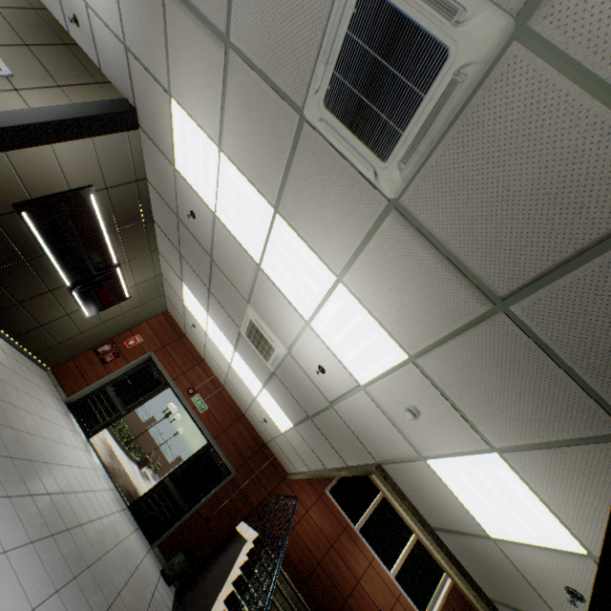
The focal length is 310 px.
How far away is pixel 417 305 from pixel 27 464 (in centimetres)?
494

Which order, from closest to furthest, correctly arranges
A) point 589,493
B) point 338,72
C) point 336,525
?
1. point 338,72
2. point 589,493
3. point 336,525

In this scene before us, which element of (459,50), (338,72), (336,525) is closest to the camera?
(459,50)

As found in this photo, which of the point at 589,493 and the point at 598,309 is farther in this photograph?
the point at 589,493

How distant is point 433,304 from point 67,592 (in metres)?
4.32

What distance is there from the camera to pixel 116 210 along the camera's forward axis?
18.2 ft

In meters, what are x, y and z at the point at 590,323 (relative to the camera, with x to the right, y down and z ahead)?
(1.55, 0.10, 1.66)

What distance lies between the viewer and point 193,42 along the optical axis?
288cm

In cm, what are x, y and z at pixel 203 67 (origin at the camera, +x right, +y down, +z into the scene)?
(-98, -229, 294)

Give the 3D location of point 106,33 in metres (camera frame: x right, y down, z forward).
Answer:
(-2.61, -3.56, 4.00)

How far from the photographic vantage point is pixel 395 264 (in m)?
2.42

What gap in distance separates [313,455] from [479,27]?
251 inches

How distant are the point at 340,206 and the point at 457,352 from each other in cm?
150

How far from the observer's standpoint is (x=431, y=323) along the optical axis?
2439mm

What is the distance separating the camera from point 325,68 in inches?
78.8

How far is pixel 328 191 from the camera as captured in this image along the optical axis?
2553 mm

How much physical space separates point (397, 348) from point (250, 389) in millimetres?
4998

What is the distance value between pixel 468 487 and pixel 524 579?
116 centimetres

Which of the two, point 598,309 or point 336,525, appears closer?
point 598,309

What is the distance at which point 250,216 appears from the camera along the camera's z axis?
3.59 meters

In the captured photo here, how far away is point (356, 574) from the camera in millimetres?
7723

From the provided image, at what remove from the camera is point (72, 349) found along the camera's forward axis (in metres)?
7.87

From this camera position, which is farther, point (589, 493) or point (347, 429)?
point (347, 429)
